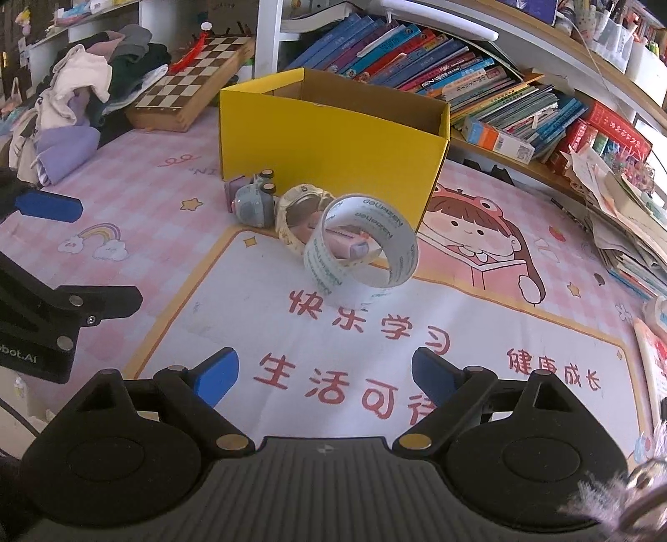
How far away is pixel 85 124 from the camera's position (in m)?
0.393

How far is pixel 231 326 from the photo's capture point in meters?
0.224

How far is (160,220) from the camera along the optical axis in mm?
298

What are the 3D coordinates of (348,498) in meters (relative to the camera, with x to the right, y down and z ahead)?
(0.004, 0.036, 0.042)

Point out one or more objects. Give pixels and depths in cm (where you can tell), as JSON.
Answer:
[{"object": "clear tape roll", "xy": [361, 251]}, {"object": "box", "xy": [333, 141], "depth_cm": 27.4}]

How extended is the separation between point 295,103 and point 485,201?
32.0 centimetres

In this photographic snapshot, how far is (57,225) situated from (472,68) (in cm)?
71.6

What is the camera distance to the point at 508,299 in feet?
0.920

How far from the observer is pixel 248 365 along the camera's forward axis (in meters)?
0.204

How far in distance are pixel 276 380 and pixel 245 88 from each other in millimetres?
314

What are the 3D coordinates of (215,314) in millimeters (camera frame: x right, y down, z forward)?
(-82, 28, 229)

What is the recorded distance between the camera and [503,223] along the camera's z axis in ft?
1.268

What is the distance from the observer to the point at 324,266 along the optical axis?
0.219 meters

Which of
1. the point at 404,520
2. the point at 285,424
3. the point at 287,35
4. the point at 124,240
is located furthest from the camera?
the point at 287,35

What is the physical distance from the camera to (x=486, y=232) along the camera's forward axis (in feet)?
1.179

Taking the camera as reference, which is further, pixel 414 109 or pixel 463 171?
pixel 463 171

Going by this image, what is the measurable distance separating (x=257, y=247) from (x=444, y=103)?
0.340m

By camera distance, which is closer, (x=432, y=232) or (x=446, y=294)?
(x=446, y=294)
